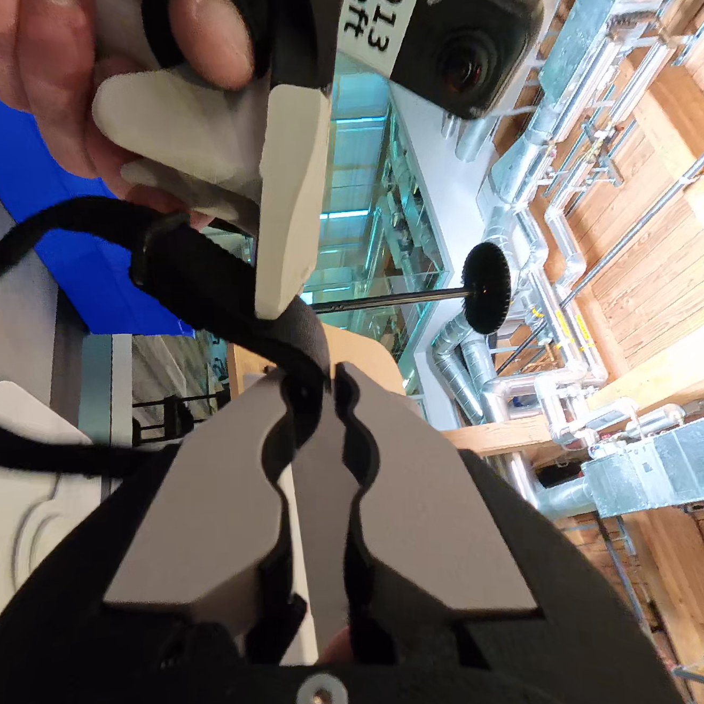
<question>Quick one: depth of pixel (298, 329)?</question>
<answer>12.0 cm</answer>
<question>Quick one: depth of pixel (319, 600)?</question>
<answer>27.2 cm</answer>
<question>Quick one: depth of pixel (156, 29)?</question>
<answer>11.7 cm</answer>
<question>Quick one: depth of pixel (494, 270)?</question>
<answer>193.6 cm</answer>
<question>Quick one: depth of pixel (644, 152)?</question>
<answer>312.1 cm</answer>
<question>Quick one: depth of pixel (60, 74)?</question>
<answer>13.3 cm</answer>
